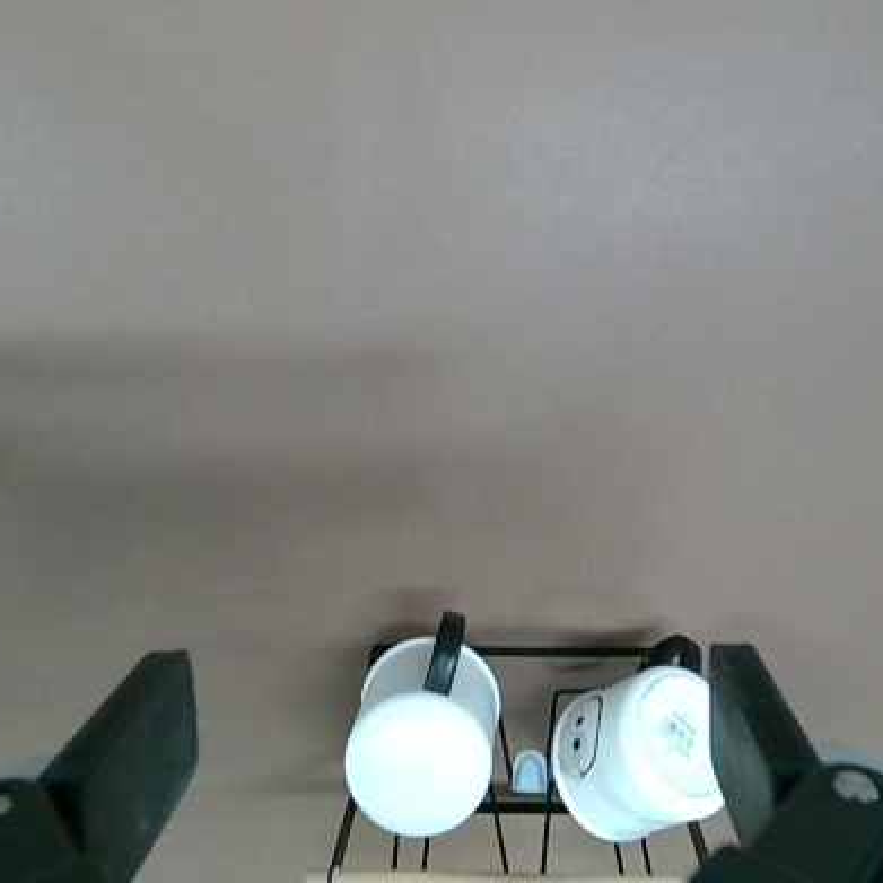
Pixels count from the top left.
To get my fingers lined up with the cup at (x=423, y=735), which way and how far do I move sideways? Report lengths in m. No need to be exact. Use signs: + is left.
0.04
Tell me whether the jaws would still fall short of the cup at (x=423, y=735) once pushed 0.18 metres along their axis. Yes or no?
yes
For alignment with the cup at (x=423, y=735), how much vertical motion in the tool frame does the gripper need? Report lengths in m. No need to be exact. Use signs: + is up.
-0.21
